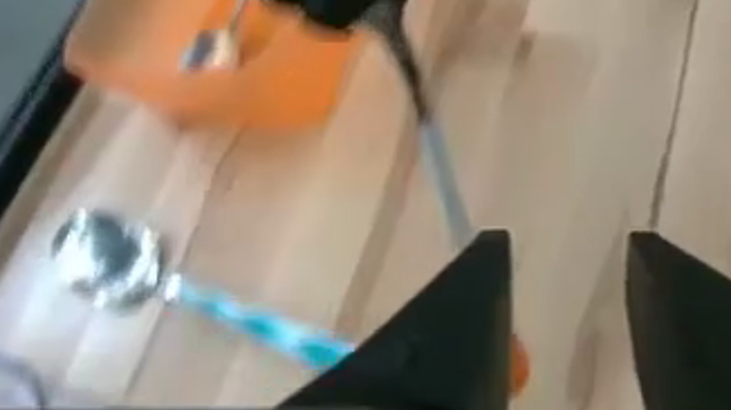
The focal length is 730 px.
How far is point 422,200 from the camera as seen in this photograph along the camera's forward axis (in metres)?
0.350

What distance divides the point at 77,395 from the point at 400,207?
0.176 m

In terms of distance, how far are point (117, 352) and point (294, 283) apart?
3.71 inches

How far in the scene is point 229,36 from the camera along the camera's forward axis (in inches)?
16.82

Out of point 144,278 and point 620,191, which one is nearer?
point 620,191

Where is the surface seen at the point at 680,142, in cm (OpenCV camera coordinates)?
(14.1, -2.7, 30.7)

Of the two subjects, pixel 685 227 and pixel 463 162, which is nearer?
pixel 685 227

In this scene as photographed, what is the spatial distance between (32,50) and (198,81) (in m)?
1.870

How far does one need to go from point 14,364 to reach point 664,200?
327 millimetres

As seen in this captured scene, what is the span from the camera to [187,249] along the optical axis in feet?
1.295

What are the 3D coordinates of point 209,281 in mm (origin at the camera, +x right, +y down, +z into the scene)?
(-73, 36, 380)

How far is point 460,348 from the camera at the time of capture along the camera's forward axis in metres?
0.070

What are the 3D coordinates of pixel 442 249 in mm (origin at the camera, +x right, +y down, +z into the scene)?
(36, 20, 335)

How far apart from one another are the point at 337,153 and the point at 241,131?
6.4 cm

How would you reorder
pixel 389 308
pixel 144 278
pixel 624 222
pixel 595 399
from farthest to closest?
pixel 144 278 > pixel 389 308 > pixel 624 222 > pixel 595 399

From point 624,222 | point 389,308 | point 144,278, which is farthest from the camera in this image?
point 144,278

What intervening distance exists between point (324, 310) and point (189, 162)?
0.128 m

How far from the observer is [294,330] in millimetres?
336

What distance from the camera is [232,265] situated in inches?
14.92

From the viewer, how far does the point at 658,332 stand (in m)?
0.085

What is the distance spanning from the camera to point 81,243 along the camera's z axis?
0.396m

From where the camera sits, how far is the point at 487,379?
7.4 centimetres

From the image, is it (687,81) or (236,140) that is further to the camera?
(236,140)
